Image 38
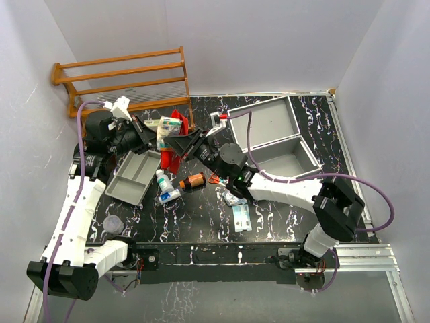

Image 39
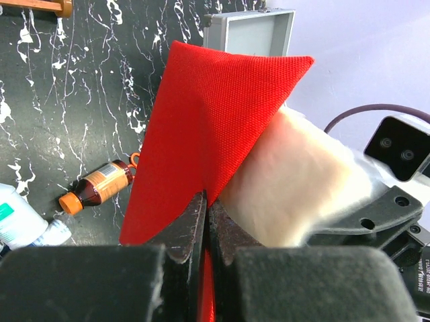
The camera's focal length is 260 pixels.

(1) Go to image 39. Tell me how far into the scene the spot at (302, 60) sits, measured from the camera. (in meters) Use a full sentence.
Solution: The spot at (302, 60) has a depth from the camera of 0.127 m.
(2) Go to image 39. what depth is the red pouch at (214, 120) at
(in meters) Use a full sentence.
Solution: The distance between the lens and the red pouch at (214, 120) is 0.142 m.
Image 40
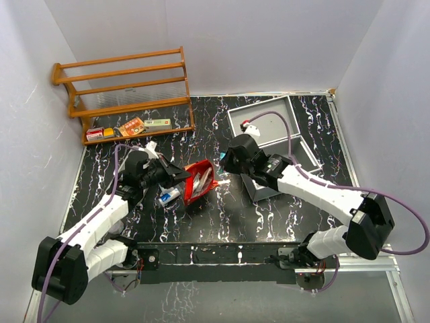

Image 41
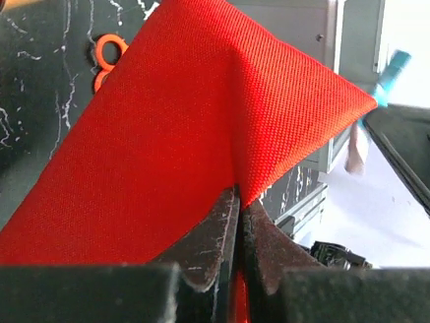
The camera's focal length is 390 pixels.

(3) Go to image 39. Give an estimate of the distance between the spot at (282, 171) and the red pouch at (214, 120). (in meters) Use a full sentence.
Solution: The direct distance between the spot at (282, 171) and the red pouch at (214, 120) works out to 0.045 m.
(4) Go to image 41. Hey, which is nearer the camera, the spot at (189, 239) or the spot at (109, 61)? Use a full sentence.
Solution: Of the spot at (189, 239) and the spot at (109, 61), the one in front from the camera's view is the spot at (189, 239).
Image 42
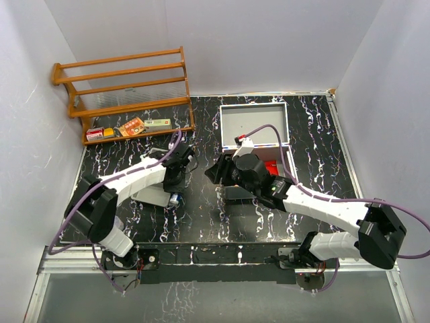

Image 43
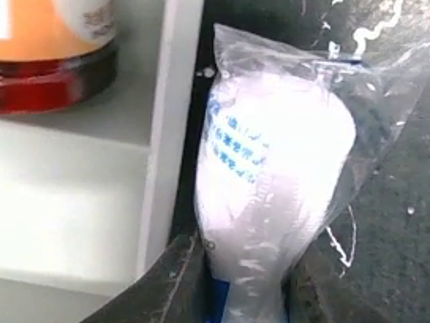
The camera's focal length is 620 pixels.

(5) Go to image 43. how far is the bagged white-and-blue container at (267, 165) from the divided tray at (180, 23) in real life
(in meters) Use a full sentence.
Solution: The distance from the divided tray at (180, 23) to the bagged white-and-blue container at (267, 165) is 0.031 m.
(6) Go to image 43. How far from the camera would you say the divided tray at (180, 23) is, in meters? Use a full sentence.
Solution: The divided tray at (180, 23) sits 0.116 m from the camera.
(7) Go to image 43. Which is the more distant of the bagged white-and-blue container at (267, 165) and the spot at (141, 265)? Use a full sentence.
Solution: Measured from the camera, the farther of the bagged white-and-blue container at (267, 165) and the spot at (141, 265) is the spot at (141, 265).
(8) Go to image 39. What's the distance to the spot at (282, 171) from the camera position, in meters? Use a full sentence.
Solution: The camera sees the spot at (282, 171) at a depth of 0.125 m.
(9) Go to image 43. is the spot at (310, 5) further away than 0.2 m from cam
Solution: no
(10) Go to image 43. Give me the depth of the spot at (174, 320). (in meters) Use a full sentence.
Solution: From where the picture was taken, the spot at (174, 320) is about 0.094 m away.
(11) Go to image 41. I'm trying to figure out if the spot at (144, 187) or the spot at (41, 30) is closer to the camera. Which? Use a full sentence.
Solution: The nearer to the camera, of the spot at (144, 187) and the spot at (41, 30), is the spot at (144, 187).
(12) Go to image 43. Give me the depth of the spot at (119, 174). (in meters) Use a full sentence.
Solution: The camera sees the spot at (119, 174) at a depth of 0.178 m.
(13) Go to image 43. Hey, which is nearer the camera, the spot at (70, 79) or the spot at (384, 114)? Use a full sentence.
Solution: Between the spot at (70, 79) and the spot at (384, 114), the one more in the foreground is the spot at (70, 79).
